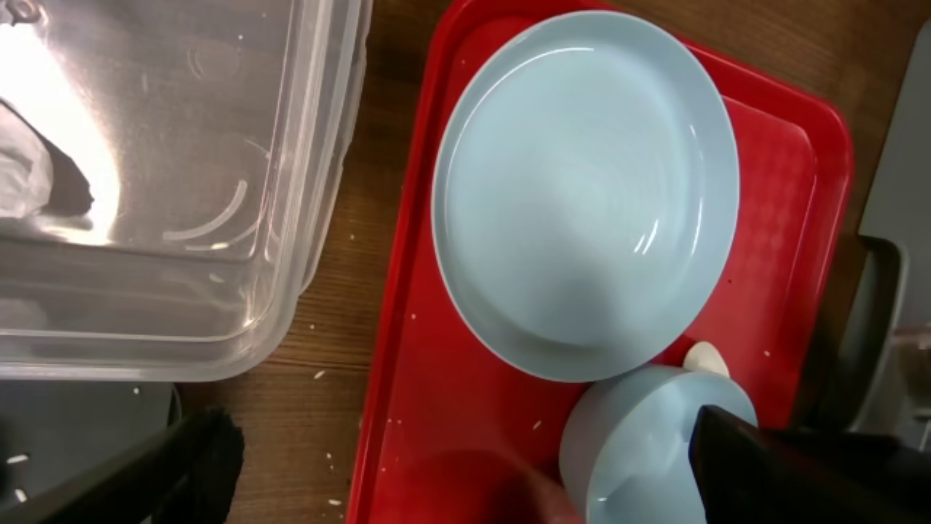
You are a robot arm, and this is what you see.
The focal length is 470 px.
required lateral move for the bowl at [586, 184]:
right
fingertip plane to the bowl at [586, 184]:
17.5 centimetres
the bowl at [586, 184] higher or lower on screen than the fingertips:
higher
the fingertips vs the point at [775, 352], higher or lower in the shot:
lower
